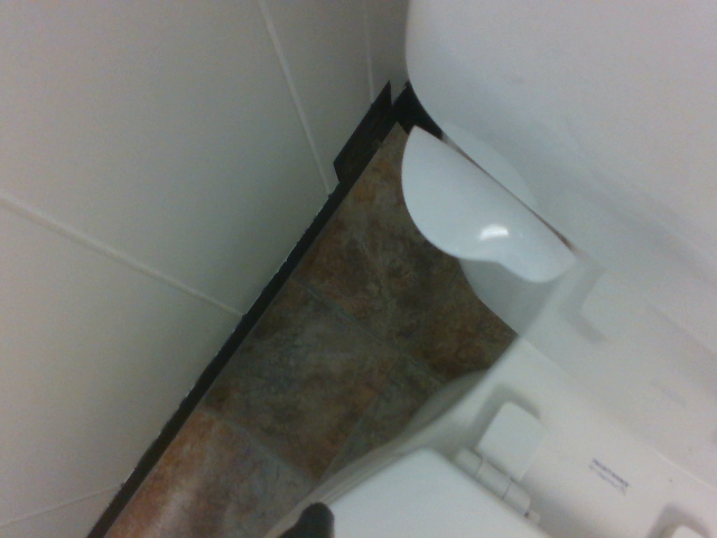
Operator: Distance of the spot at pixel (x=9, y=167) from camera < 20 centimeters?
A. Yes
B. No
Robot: B
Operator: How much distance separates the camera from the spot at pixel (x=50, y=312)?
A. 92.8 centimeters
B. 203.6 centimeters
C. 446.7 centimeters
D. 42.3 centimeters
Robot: D
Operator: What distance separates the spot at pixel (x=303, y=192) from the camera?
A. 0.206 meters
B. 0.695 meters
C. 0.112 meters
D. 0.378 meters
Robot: B
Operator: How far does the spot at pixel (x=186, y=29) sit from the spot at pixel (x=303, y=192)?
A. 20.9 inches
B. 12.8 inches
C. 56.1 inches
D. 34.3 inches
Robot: B
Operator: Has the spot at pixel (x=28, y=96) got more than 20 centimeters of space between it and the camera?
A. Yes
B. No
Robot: A
